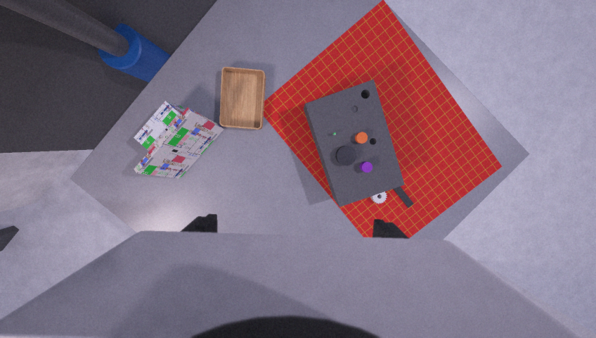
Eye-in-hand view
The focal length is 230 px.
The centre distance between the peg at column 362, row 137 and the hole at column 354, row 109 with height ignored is 0.06 metres.
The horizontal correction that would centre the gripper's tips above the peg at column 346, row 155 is 0.10 metres.
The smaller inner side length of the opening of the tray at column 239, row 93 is 0.08 metres.
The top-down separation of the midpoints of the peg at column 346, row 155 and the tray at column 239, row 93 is 0.24 metres.
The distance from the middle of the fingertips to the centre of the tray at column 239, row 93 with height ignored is 0.18 metres.
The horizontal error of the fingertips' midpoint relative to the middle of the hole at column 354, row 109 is 0.16 metres.
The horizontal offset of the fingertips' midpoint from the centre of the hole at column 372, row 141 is 0.16 metres.
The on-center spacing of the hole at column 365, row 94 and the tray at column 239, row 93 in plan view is 0.24 metres.
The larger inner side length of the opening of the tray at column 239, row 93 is 0.12 metres.
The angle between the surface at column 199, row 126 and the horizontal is 69 deg.
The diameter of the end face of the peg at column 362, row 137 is 0.02 metres.
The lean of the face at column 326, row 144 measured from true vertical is 90 deg.
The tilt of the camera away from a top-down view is 7 deg.
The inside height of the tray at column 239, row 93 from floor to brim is 0.02 metres.
